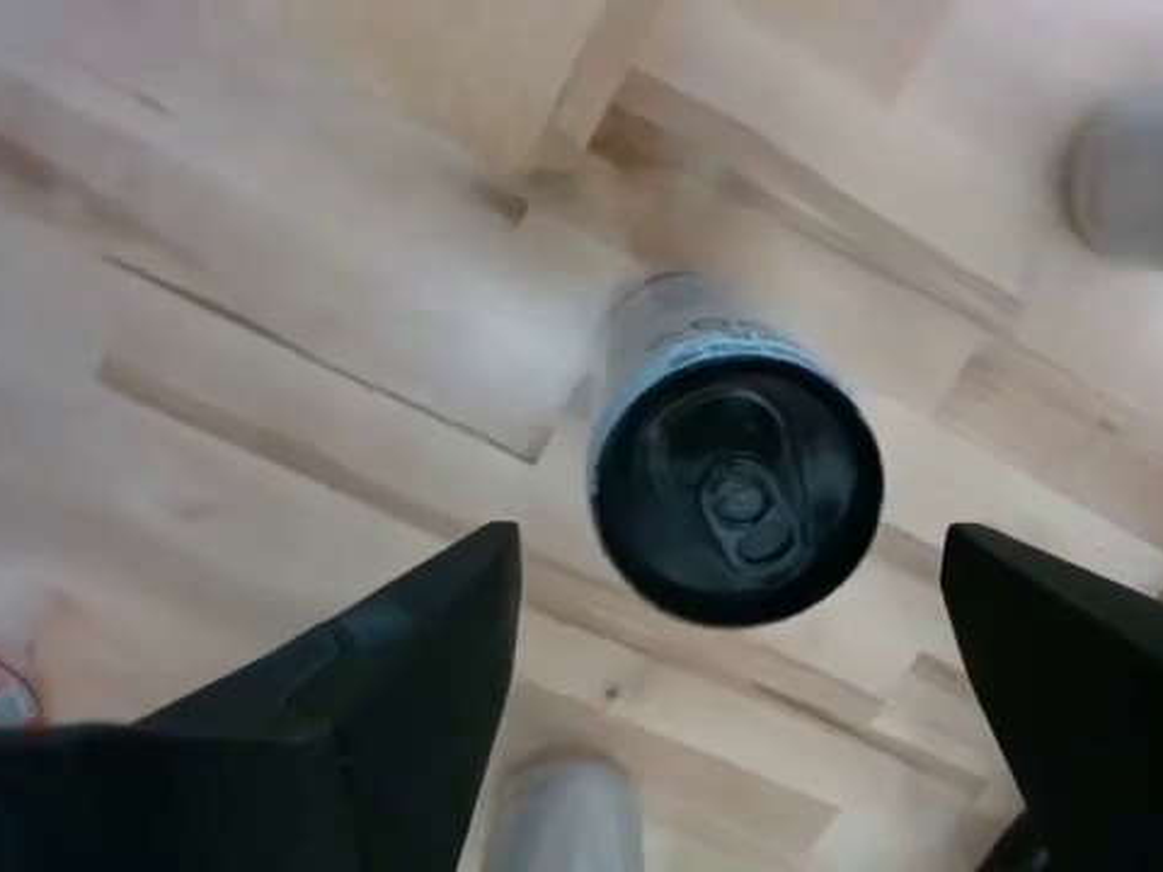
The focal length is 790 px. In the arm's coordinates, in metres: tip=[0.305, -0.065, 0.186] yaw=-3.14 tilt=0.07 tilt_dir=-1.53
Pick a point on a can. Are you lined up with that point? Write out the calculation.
Can: at (735, 475)
Where the gripper would land: (735, 469)
Offset right in the image: about 0.000 m
Offset up in the image: about -0.002 m
Image right, in the arm's axes = (cos(yaw), sin(yaw)) = (cos(-3.14), sin(-3.14)) = (-1.000, -0.002)
Image up, in the arm's axes = (-sin(yaw), cos(yaw)) = (0.002, -1.000)
Move = offset right * image right + offset up * image up = 0.000 * (-1.000, -0.002) + (-0.002) * (0.002, -1.000) = (0.000, 0.002) m
Goal = tip + move = (0.305, -0.065) + (0.000, 0.002) = (0.305, -0.063) m
Distance to move = sqrt(0.000^2 + 0.002^2) = 0.002 m
Lined up (within 0.02 m)? 0.002 < 0.02, so yes
